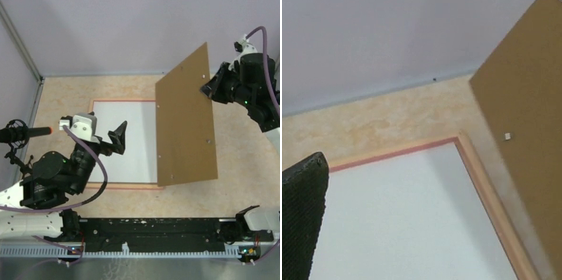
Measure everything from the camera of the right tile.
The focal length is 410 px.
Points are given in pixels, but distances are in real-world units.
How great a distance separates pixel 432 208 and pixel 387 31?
0.334 m

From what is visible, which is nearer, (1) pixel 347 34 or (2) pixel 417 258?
(2) pixel 417 258

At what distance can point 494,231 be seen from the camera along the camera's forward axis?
0.593 m

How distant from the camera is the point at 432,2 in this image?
2.400 feet

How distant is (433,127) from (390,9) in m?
0.225

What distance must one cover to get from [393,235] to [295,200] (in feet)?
1.626

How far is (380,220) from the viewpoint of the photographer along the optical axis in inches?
24.36

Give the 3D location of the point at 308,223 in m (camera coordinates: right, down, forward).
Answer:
(-0.035, 0.026, 0.131)

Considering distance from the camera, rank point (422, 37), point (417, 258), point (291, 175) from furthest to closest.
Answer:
point (422, 37) → point (417, 258) → point (291, 175)

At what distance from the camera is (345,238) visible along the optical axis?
0.603 metres

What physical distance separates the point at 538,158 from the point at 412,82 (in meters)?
0.452

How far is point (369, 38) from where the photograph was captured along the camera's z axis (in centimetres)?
74.7

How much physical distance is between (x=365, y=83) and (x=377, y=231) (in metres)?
0.323

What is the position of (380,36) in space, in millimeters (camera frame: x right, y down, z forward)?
(-76, -191, 750)

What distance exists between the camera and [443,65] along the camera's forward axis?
84.1cm

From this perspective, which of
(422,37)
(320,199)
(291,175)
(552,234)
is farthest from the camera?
(422,37)

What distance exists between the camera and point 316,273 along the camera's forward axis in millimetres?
568

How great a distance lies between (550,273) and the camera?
0.548 metres

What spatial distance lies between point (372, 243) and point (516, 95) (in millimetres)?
295

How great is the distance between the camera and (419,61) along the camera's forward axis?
0.817 m

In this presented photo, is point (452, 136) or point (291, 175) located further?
point (452, 136)

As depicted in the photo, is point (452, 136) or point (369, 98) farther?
point (369, 98)

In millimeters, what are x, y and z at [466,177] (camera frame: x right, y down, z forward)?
(73, 59, 665)
